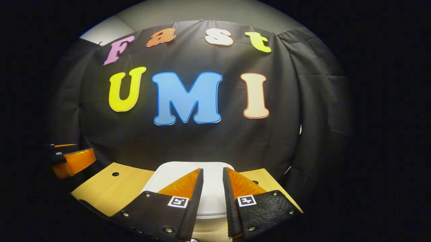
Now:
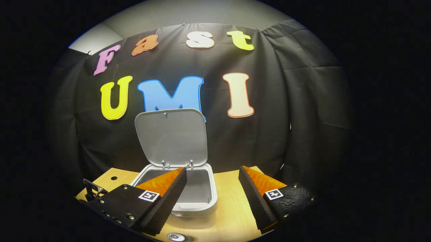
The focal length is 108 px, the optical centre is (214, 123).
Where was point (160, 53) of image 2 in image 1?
[177, 47]
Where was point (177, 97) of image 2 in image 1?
[194, 92]
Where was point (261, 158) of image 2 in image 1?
[270, 161]
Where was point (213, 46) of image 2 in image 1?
[232, 45]
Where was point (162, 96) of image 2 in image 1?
[178, 90]
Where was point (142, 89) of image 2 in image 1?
[157, 81]
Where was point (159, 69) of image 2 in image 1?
[176, 62]
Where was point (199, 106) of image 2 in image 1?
[216, 103]
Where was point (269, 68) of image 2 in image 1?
[285, 72]
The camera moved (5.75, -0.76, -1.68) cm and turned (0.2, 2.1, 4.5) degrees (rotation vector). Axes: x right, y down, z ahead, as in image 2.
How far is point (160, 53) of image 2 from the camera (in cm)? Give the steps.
Match in image 1: (177, 47)
Lens distortion: too large to triangulate
Depth ≈ 46.1 cm
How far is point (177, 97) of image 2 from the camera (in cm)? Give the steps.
Match in image 1: (194, 92)
Lens distortion: too large to triangulate
Depth ≈ 50.1 cm
